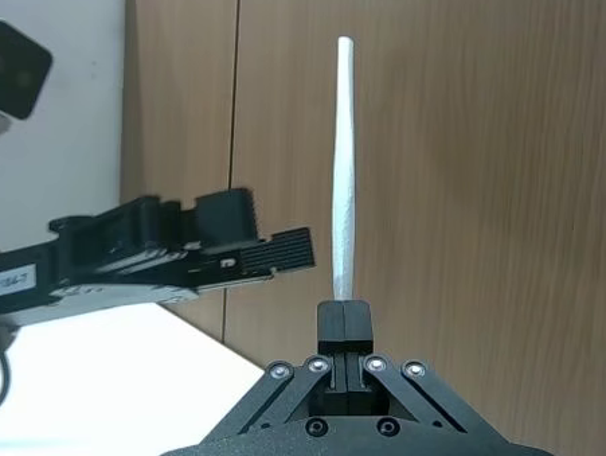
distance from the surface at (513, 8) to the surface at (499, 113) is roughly 0.073 m
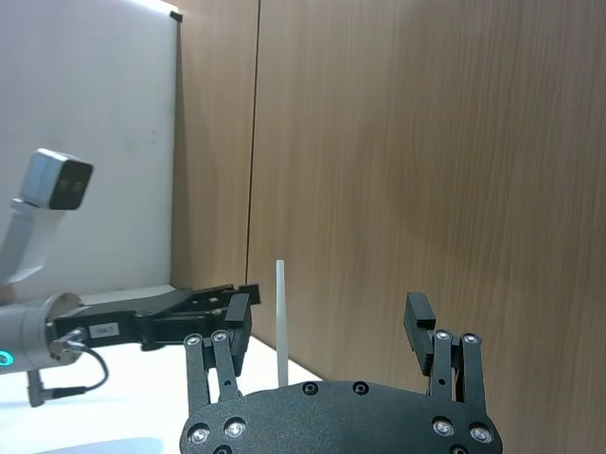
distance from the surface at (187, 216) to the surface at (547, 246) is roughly 0.714 m
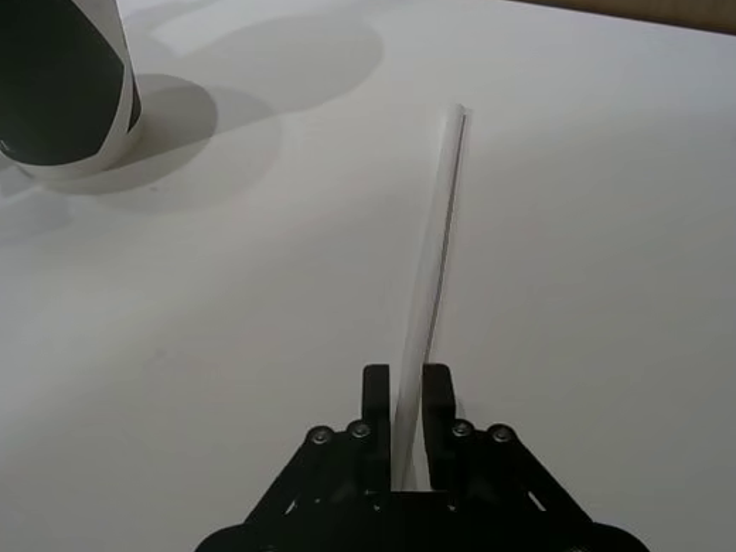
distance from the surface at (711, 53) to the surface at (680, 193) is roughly 0.129 m
